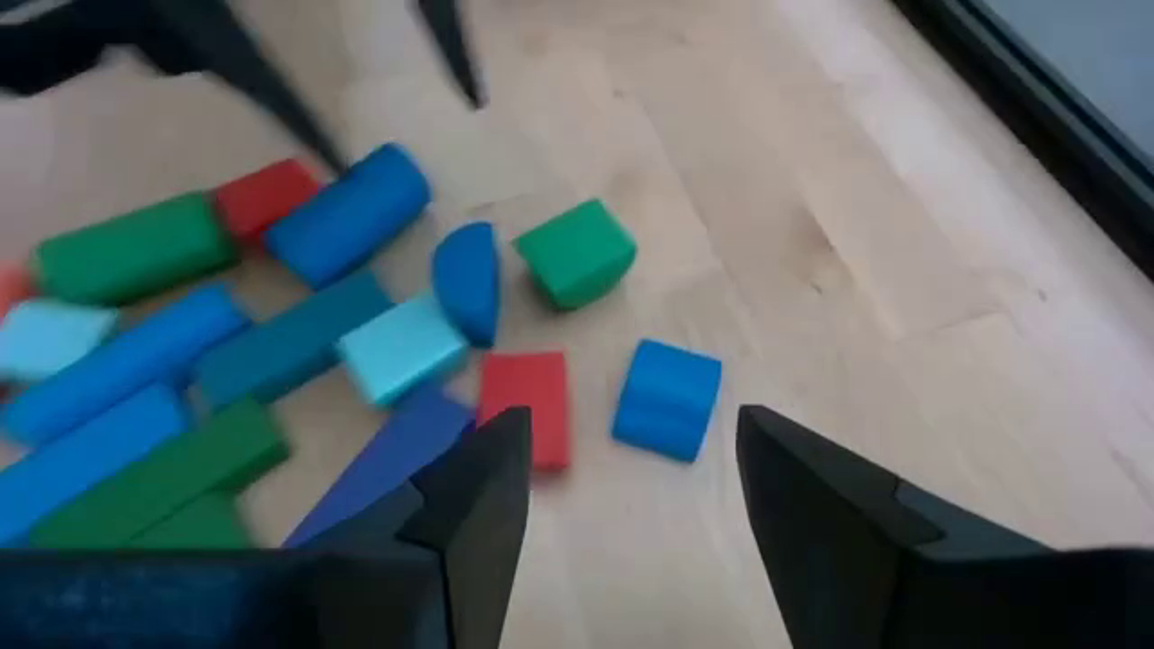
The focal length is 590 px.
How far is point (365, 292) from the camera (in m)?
0.22
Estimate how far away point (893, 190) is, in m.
0.26
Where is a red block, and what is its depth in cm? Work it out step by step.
Position in the image: (258, 199)
Opposite edges: (225, 228), (298, 163)
Apparent size = sqrt((298 - 225)^2 + (228 - 163)^2) = 98 px
Actual size: about 3.8 cm
Distance = focal length * actual size / apparent size = 590 * 3.8 / 98 = 22.9 cm
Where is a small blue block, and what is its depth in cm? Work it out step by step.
Position in the image: (675, 375)
Opposite edges: (652, 450), (682, 350)
Apparent size = sqrt((682 - 652)^2 + (450 - 350)^2) = 104 px
Actual size: about 3.5 cm
Distance = focal length * actual size / apparent size = 590 * 3.5 / 104 = 19.9 cm
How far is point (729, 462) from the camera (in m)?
0.20
